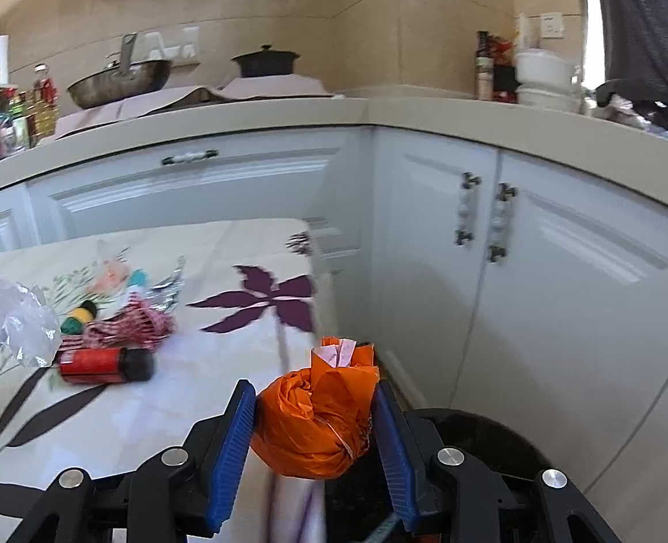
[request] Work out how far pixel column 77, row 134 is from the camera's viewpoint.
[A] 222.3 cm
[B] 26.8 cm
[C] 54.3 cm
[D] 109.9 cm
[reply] [C] 54.3 cm
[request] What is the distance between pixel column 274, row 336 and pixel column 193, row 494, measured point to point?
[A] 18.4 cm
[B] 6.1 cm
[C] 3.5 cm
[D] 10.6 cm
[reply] [A] 18.4 cm
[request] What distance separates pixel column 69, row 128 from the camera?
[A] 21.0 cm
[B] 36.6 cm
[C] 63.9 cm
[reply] [C] 63.9 cm
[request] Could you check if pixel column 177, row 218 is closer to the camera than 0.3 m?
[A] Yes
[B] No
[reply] [B] No
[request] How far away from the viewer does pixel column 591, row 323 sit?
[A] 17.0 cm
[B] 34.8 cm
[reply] [B] 34.8 cm
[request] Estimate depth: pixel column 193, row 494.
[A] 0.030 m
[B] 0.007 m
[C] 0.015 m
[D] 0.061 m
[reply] [D] 0.061 m
